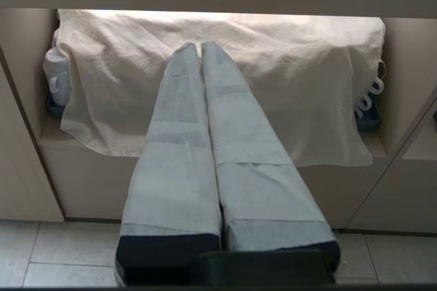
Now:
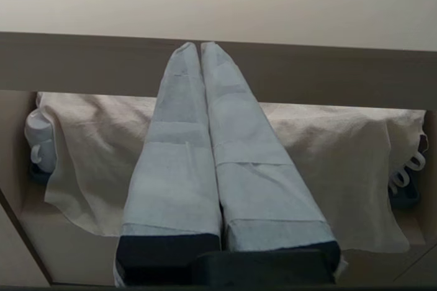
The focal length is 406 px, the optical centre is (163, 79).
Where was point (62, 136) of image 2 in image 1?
[76, 70]
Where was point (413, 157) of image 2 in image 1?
[373, 83]
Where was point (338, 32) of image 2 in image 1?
out of view
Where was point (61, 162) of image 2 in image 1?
[74, 94]
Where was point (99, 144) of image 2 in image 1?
[107, 76]
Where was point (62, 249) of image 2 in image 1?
[75, 176]
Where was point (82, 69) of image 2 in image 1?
out of view
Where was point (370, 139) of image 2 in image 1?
[335, 64]
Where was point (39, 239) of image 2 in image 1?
[56, 166]
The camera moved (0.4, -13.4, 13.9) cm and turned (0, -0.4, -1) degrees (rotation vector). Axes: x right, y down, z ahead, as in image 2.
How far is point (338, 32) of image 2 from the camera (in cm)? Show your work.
In image 1: out of view, so can't triangulate
Estimated depth ~ 44.5 cm
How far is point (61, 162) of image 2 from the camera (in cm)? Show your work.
In image 1: (74, 94)
Lens distortion: small
Corrected for the turn = (74, 94) rotated by (0, 0.4, 1) degrees = (77, 92)
Disparity in y = 92 - 162 = -70 px
Pixels from centre = 92 - 79 = 13 px
Depth = (focal length * move down - pixels from centre * move ahead) / disparity = (406 * (-13.4) - 13 * 13.9) / (-70) = (-5440.4 - 180.7) / (-70) = -5621.1 / (-70) = 80.3 cm
